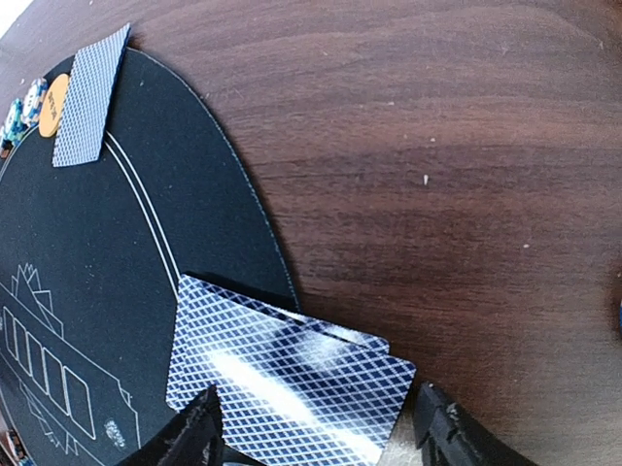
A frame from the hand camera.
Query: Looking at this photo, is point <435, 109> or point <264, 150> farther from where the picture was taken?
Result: Point <264, 150>
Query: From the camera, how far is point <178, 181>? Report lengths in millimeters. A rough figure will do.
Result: Approx. 129 mm
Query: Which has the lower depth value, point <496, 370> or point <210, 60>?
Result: Point <496, 370>
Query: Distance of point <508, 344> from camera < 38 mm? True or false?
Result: False
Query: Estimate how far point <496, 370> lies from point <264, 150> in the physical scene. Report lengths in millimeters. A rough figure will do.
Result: Approx. 110 mm
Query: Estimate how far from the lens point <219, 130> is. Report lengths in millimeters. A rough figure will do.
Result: Approx. 123 mm
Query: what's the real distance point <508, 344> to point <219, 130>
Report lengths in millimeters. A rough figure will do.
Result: Approx. 129 mm
